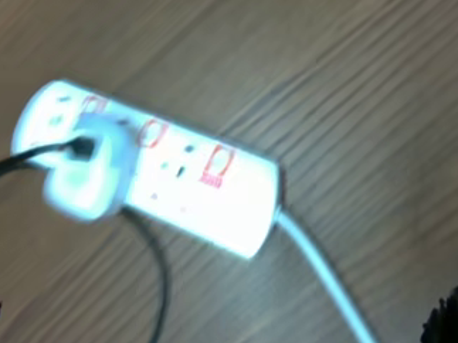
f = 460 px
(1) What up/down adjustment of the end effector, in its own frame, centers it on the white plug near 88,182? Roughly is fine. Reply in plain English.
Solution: You'd move 0.08m down.
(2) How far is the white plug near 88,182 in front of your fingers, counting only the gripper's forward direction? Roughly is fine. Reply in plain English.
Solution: Approximately 0.19m.
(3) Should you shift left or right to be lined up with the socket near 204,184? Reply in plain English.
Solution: Left, that's it.
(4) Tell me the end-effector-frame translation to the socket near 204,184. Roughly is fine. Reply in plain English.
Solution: The gripper should go 0.01m left, 0.09m down and 0.20m forward.
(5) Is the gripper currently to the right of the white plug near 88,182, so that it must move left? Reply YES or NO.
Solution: YES.
